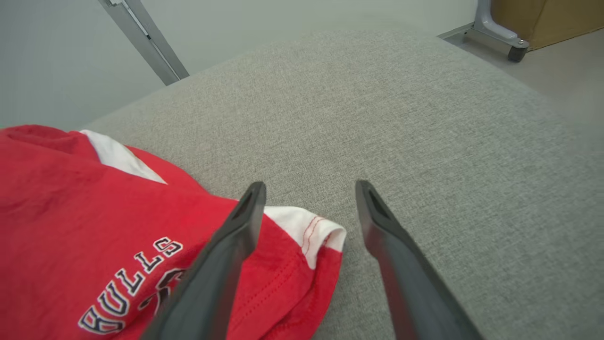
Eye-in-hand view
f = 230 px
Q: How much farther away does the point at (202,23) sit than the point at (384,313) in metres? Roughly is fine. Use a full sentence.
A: The extra depth of the point at (202,23) over the point at (384,313) is 0.42 m.
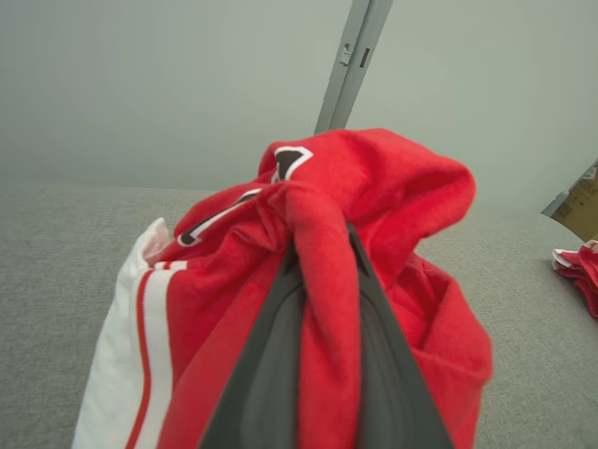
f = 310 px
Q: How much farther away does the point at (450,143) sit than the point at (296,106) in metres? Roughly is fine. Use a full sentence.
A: The extra depth of the point at (450,143) over the point at (296,106) is 0.12 m.
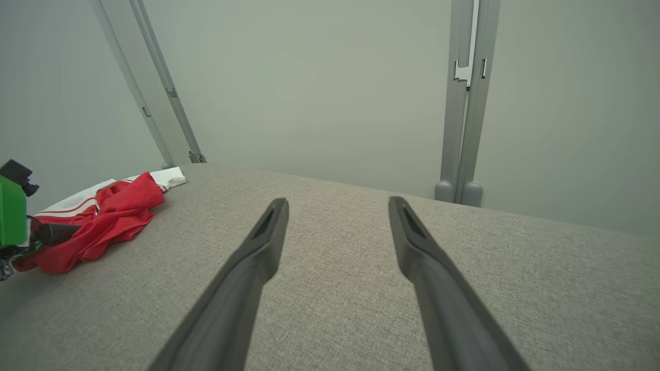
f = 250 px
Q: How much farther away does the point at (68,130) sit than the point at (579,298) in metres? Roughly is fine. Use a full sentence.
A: The extra depth of the point at (68,130) over the point at (579,298) is 0.48 m.
